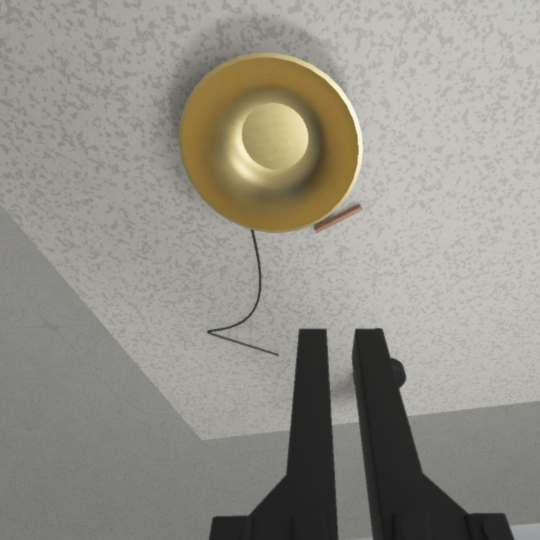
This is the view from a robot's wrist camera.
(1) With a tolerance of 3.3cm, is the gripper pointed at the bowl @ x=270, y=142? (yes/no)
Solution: No
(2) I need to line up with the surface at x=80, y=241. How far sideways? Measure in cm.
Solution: 28.5cm to the left to line up with the surface at x=80, y=241.
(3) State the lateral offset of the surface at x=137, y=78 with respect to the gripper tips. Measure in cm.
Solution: 16.2cm to the left, approximately.
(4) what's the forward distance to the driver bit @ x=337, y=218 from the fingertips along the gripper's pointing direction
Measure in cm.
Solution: Approx. 28.0cm.
